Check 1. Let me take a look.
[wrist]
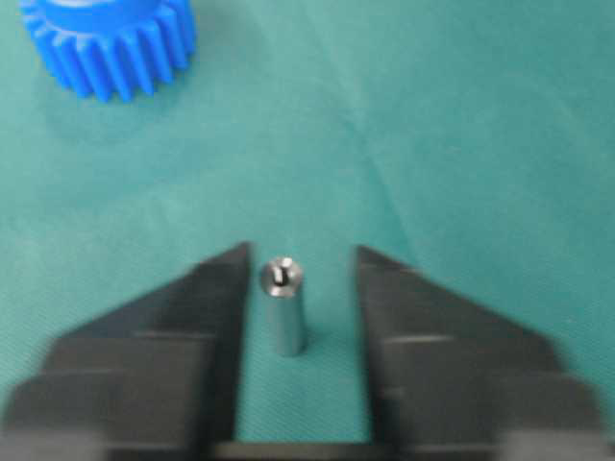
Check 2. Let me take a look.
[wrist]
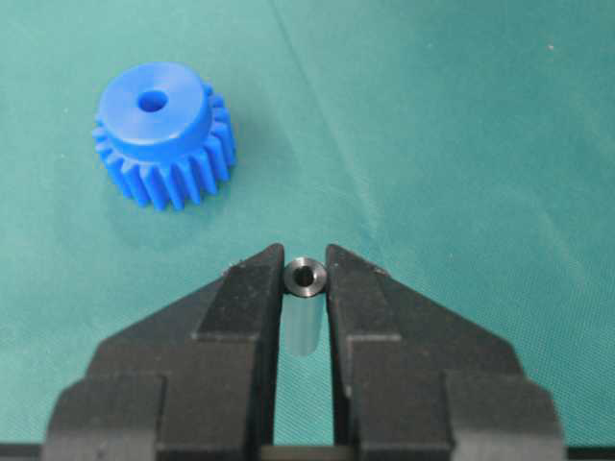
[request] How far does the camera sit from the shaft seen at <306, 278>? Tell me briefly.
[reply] Somewhere near 14.4cm.
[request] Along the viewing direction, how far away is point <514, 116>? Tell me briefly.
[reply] Its depth is about 32.9cm.
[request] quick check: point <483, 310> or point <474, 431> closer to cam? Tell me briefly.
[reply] Point <474, 431> is nearer.
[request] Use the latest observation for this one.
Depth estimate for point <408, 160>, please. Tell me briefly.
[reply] Somewhere near 31.7cm.
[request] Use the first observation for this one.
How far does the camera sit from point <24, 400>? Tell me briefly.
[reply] The depth is 7.9cm.
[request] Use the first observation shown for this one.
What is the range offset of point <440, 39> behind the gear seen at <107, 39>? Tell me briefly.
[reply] 3.8cm more distance.
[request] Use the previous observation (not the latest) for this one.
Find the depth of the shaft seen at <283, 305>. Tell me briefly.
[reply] The depth is 16.2cm.
